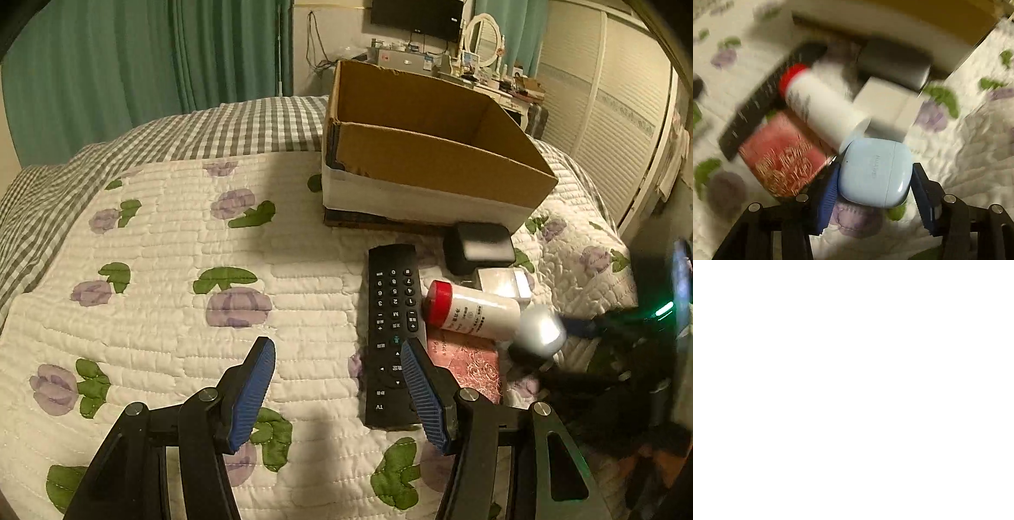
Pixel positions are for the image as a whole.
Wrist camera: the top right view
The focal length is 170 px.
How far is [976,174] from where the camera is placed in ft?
0.323

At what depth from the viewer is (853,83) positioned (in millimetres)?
160

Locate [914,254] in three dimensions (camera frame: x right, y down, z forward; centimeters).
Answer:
(3.6, 8.2, 8.2)

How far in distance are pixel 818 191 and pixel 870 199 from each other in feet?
0.110

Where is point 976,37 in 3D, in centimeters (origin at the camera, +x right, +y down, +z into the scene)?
(9.5, -7.4, 9.1)

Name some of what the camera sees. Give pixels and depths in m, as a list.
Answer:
- red patterned card (781, 157): 0.123 m
- pale blue rounded earbud case (874, 171): 0.100 m
- white red-capped bottle (822, 103): 0.112 m

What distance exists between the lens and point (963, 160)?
0.119 metres

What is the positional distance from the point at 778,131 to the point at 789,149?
2.0cm

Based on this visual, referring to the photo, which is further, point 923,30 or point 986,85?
point 986,85

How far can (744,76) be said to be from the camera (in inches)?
6.38

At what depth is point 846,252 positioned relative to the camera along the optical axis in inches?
3.95

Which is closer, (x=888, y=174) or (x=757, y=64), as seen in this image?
(x=888, y=174)

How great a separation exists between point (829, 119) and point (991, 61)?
25.2 cm

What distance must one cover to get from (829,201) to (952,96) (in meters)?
0.155

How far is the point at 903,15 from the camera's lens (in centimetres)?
11.0

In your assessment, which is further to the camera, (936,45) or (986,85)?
(986,85)

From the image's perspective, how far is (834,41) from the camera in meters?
0.183

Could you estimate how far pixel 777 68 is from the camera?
6.05 inches
